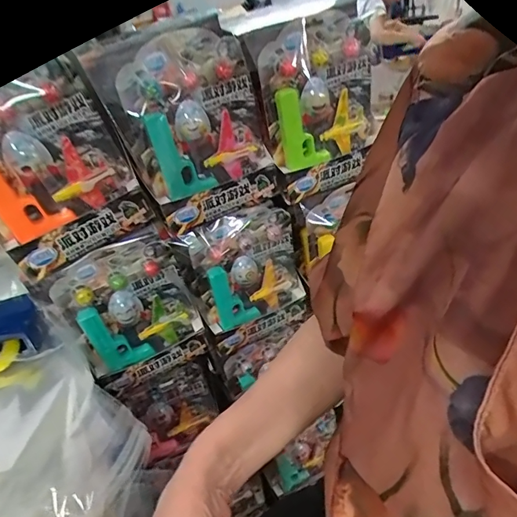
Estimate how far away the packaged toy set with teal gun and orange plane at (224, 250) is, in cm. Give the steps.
Edges: (214, 188), (268, 332)
Real span ≈ 20.6 cm
Span in the image = √((268 − 214)² + (332 − 188)²) = 154 px
Focal length ≈ 420 px
Distance from the camera = focal length × real span ÷ span in the image = 420 × 20.6 ÷ 154 = 56.2 cm
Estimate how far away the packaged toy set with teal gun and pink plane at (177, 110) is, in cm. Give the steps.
Edges: (150, 24), (228, 211)
Real span ≈ 22.6 cm
Span in the image = √((228 − 150)² + (211 − 24)²) = 203 px
Distance from the camera = focal length × real span ÷ span in the image = 420 × 22.6 ÷ 203 = 46.8 cm
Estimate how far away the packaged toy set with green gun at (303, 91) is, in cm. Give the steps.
Edges: (301, 17), (342, 185)
Real span ≈ 20.6 cm
Span in the image = √((342 − 301)² + (185 − 17)²) = 173 px
Distance from the camera = focal length × real span ÷ span in the image = 420 × 20.6 ÷ 173 = 50.0 cm
